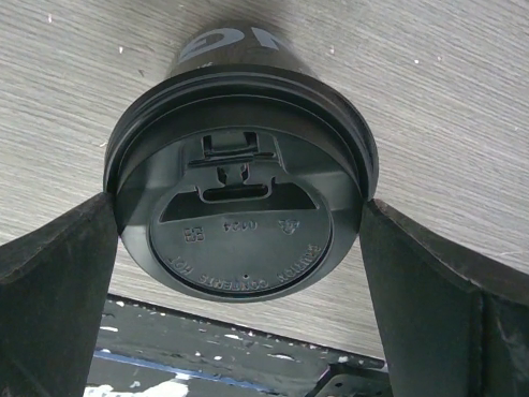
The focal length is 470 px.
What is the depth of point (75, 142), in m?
0.253
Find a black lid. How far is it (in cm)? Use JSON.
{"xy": [241, 157], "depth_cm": 12.7}
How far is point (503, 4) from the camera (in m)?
0.225
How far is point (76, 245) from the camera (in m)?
0.111
